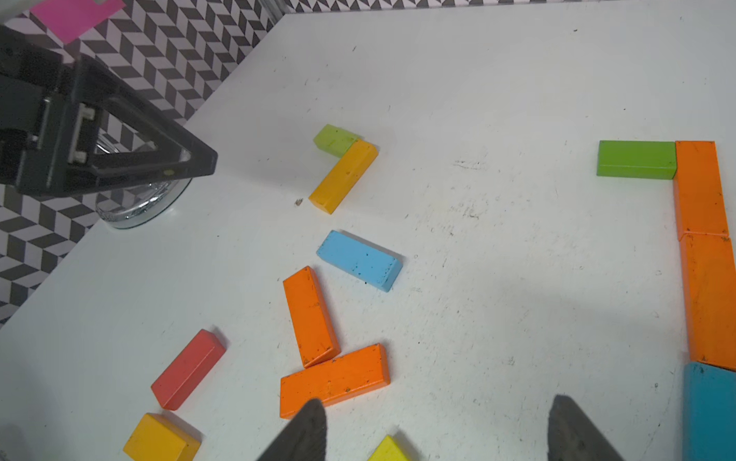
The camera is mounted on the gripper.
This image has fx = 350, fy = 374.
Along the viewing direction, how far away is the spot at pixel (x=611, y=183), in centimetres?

28.1

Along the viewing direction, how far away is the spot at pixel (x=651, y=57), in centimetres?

33.3

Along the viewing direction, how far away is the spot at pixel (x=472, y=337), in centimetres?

26.7

